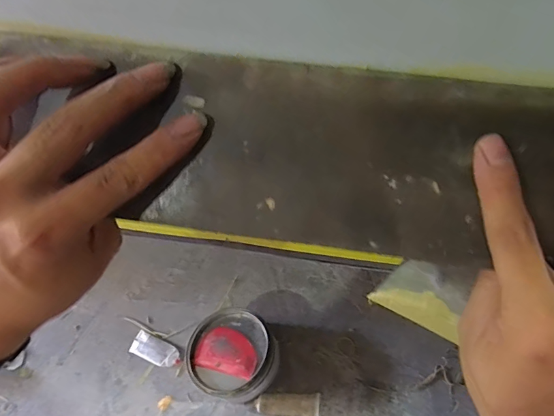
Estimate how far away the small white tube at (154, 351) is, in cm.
79.0
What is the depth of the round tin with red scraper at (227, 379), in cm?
73.0
